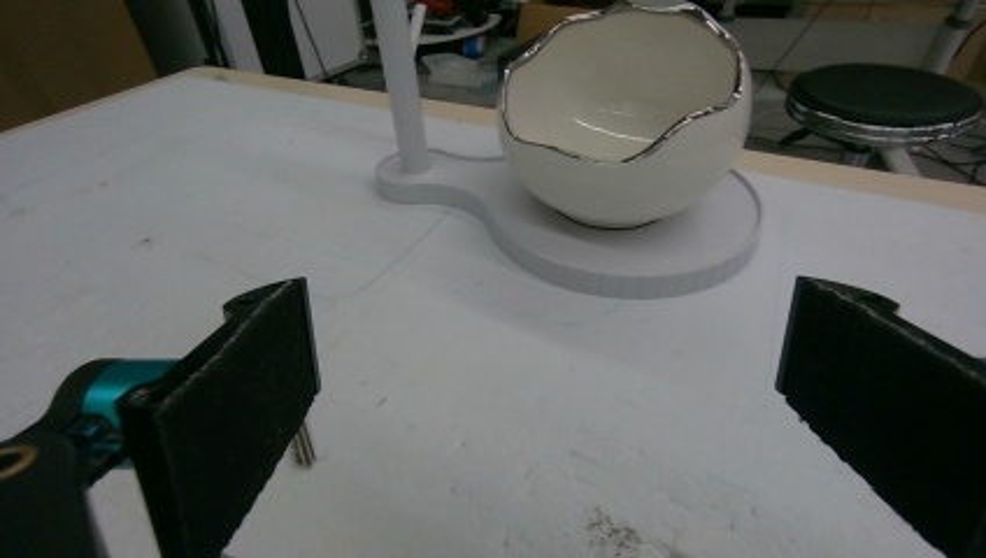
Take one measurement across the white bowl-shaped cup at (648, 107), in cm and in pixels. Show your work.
Actual size ≈ 12.3 cm
Edge pixels: (506, 151), (749, 77)
Size in pixels = √((749 - 506)² + (151 - 77)²) = 254 px
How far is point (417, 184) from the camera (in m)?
0.34
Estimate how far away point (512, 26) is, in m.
3.08
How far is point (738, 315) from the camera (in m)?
0.26
